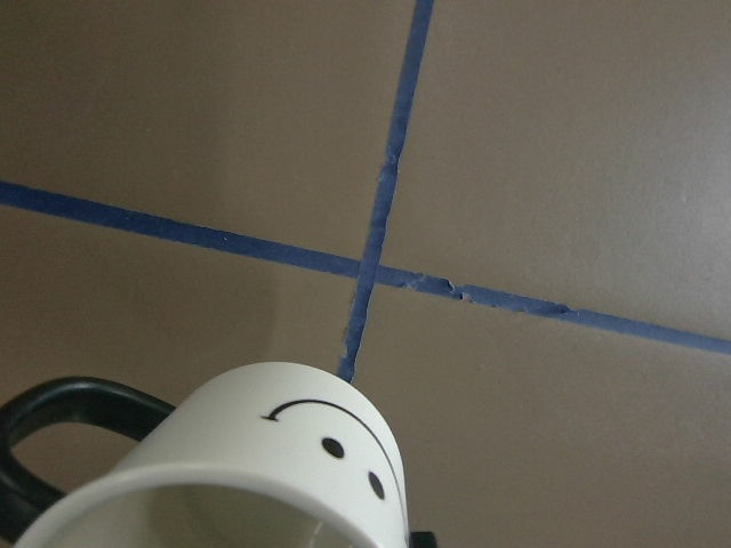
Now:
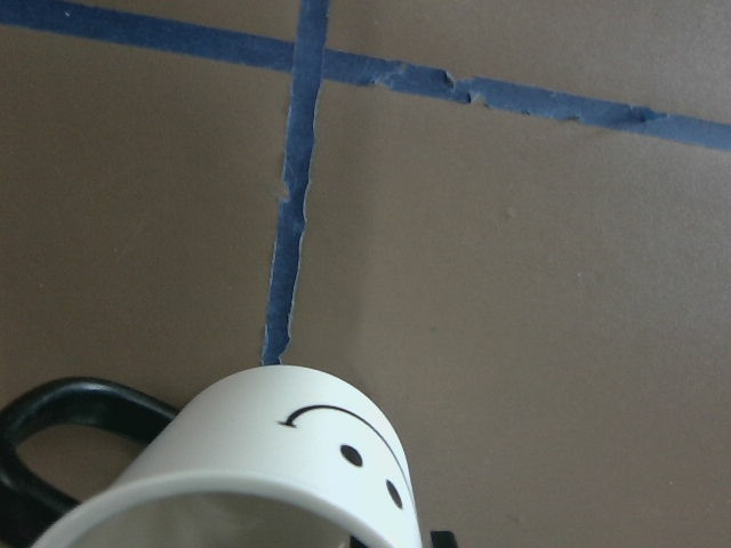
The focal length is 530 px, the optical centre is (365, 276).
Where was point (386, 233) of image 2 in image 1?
[404, 378]
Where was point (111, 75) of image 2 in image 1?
[247, 277]
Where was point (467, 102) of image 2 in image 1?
[460, 299]
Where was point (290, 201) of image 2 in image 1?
[347, 357]
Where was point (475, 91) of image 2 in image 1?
[465, 293]
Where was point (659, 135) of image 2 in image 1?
[572, 321]
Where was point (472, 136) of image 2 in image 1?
[461, 319]
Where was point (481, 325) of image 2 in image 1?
[459, 439]
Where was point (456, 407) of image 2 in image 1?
[439, 494]
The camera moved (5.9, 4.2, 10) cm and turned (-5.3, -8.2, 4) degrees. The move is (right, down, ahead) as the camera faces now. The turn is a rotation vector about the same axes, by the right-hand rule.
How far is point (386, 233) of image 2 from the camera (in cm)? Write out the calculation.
Same point in image 1: (404, 378)
Lens distortion: small
With the camera's turn undone = (404, 378) rotated by (5.3, 8.2, -4) degrees = (486, 324)
Disparity in x = 486 - 386 = 100 px
Pixels from centre = 486 - 365 = 121 px
Depth = (focal length * move right - pixels from centre * move ahead) / disparity = (530 * 5.9 - 121 * 10) / 100 = (3127 - 1210) / 100 = 1917 / 100 = 19.2 cm
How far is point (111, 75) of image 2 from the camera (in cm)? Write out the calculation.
Same point in image 1: (247, 277)
Lens distortion: small
With the camera's turn undone = (247, 277) rotated by (5.3, 8.2, -4) degrees = (323, 234)
Disparity in x = 323 - 111 = 212 px
Pixels from centre = 323 - 365 = -42 px
Depth = (focal length * move right - pixels from centre * move ahead) / disparity = (530 * 5.9 - (-42) * 10) / 212 = (3127 - (-420)) / 212 = 3547 / 212 = 16.7 cm
